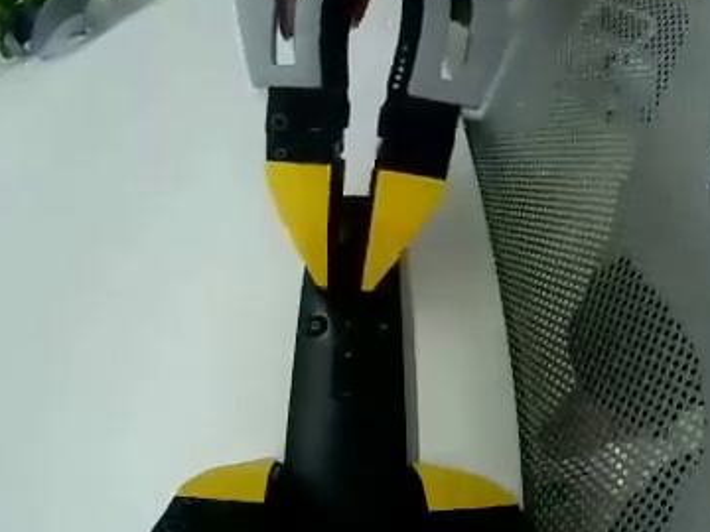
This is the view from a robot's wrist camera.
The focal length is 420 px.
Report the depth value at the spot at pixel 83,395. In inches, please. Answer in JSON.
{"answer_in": 5}
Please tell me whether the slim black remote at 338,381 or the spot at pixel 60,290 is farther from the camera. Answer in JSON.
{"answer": "spot at pixel 60,290"}
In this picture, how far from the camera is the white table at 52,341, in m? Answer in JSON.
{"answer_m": 0.15}
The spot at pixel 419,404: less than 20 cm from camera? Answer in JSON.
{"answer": true}
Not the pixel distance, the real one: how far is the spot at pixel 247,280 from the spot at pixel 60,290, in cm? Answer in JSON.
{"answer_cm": 10}
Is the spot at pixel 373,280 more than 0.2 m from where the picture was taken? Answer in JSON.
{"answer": false}
